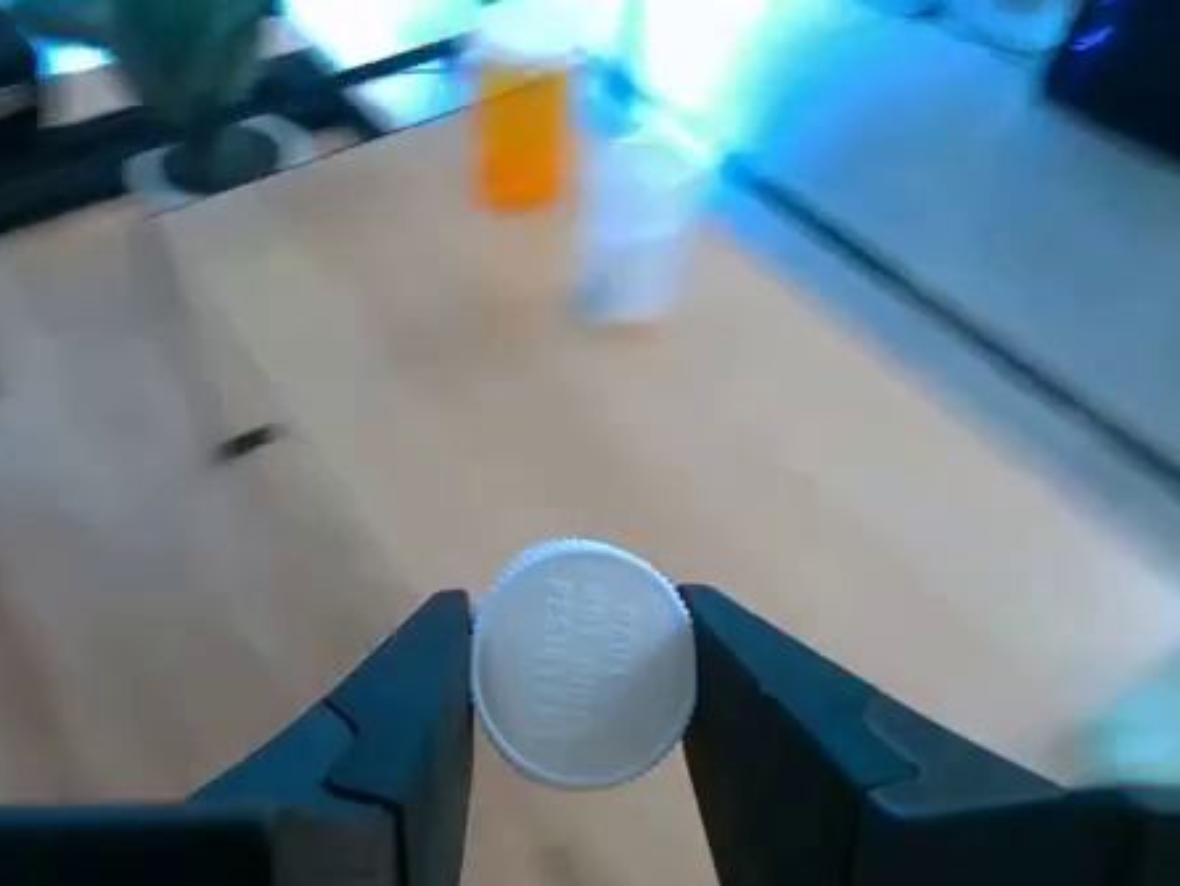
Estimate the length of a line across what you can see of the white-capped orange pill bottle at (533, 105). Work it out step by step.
Real span ≈ 3.6 cm
Endpoints: (474, 105), (570, 105)
Apparent span = 570 - 474 = 96 px
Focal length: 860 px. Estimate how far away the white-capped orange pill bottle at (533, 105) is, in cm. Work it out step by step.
Depth = focal length · real span / apparent span = 860 · 3.6 / 96 = 32.2 cm
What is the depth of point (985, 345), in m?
1.579
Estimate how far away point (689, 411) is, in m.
0.289
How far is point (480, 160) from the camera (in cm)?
34.7
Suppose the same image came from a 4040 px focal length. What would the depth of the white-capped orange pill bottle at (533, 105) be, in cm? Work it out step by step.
Depth = focal length · real span / apparent span = 4040 · 3.6 / 96 = 151.5 cm
